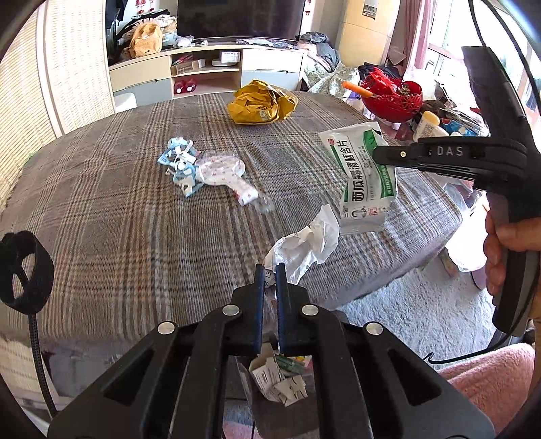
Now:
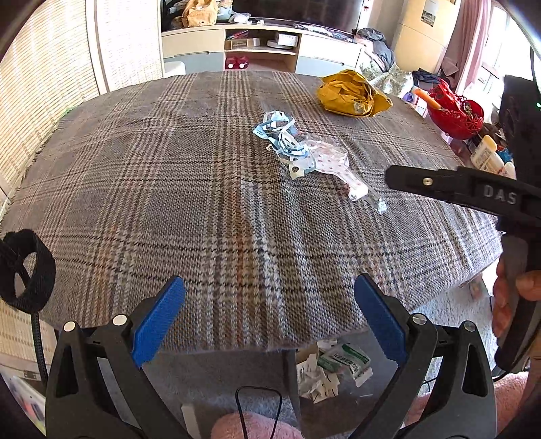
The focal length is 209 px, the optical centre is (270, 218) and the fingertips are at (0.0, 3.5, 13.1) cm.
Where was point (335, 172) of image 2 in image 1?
[226, 182]
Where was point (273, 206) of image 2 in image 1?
[168, 222]
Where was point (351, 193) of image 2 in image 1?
[241, 198]
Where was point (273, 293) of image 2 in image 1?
[161, 293]
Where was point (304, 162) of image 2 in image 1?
[191, 179]
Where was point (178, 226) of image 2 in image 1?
[102, 247]
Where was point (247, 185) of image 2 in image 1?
[150, 207]
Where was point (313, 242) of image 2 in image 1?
[197, 248]
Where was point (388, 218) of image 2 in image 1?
[281, 215]
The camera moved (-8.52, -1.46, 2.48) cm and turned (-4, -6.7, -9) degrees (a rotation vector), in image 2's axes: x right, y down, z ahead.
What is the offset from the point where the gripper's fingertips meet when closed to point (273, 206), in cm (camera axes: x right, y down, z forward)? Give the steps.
In image 1: (168, 222)
Lens distortion: too large to triangulate
Depth: about 18.8 cm
Right of the camera = (x - centre x) * depth / focal length = (273 - 270) * 18.8 / 209 = 0.3 cm
Down from the camera = (y - centre y) * depth / focal length = (206 - 218) * 18.8 / 209 = -1.1 cm
From the fingertips = (right, down, depth) - fingertips = (0.3, -1.1, 18.8) - (0.0, 3.5, 13.1) = (0.3, -4.6, 5.7) cm
Would closing now pinch that exact spot? no
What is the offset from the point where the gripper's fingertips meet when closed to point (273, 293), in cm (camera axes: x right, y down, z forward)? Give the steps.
In image 1: (161, 293)
Lens distortion: too large to triangulate
Depth: about 14.3 cm
Right of the camera: about 0.2 cm
Down from the camera: about 5.4 cm
From the fingertips = (right, down, depth) - fingertips = (0.2, 5.4, 14.3) - (0.0, 3.5, 13.1) = (0.2, 1.9, 1.2) cm
Would closing now pinch that exact spot? no
